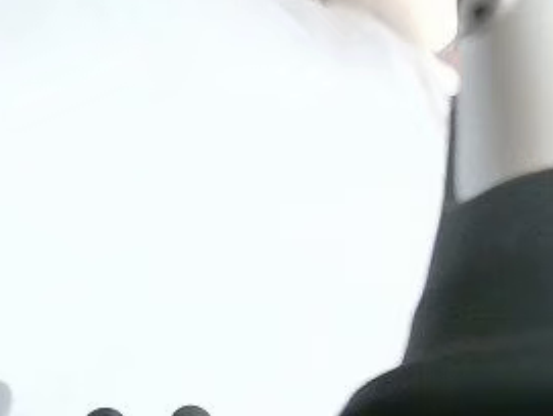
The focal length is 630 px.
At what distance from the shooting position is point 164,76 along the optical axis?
437mm

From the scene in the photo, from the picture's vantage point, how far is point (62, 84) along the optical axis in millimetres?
366

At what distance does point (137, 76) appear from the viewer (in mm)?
417

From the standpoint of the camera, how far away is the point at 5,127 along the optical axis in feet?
1.045
